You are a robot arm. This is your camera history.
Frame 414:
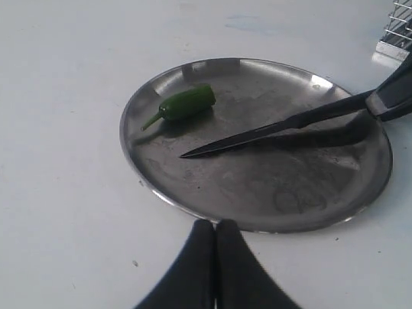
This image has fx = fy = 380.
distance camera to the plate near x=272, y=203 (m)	0.303
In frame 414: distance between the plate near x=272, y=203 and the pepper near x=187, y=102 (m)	0.139
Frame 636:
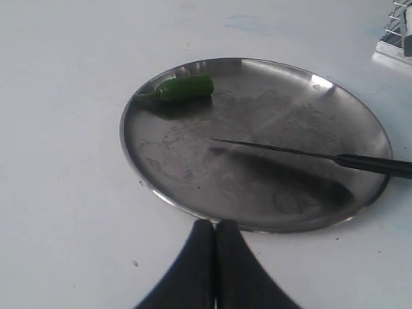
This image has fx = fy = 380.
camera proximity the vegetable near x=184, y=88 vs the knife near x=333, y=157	knife
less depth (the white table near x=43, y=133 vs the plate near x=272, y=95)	white table
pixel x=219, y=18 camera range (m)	0.616
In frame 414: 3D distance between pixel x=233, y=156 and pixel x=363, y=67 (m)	0.273
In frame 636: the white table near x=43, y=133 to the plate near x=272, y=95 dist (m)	0.244
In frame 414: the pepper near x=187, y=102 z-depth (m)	0.378
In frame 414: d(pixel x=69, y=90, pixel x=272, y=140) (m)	0.228
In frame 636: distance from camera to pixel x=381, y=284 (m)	0.256
